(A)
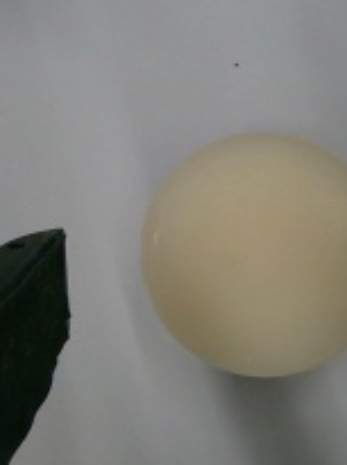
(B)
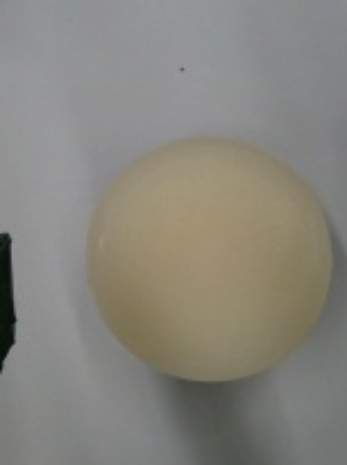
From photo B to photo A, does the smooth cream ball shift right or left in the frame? right
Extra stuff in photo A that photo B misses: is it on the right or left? left
